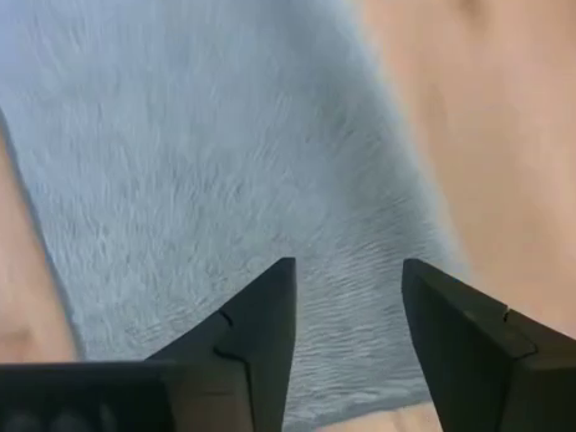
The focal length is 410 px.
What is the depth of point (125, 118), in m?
0.164
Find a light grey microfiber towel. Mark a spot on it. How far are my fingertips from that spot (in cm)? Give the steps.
Where the fingertips would meet: pixel (360, 275), depth ≈ 10.9 cm
Light grey microfiber towel: pixel (212, 146), depth ≈ 16.1 cm
Forward = object depth − fingertip depth = 16.1 − 10.9 = 5.2 cm
Right of the fingertips ≈ -5.4 cm
Down from the fingertips ≈ -4.2 cm
Total distance = √(forward² + right² + down²) = √(5.2² + (-5.4)² + (-4.2)²) = 8.6 cm
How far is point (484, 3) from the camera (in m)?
0.152
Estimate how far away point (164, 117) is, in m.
0.163
